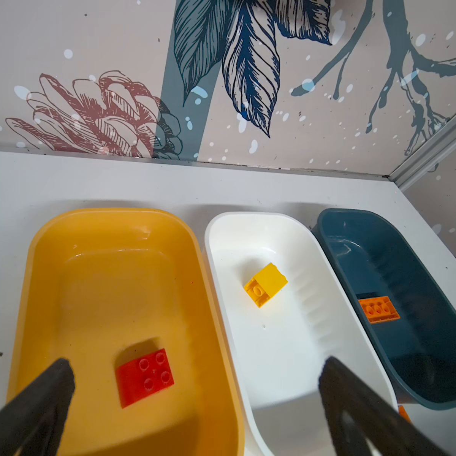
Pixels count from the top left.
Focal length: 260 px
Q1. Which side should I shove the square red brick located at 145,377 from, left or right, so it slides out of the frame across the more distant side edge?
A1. left

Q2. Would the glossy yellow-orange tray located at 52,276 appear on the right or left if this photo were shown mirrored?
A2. right

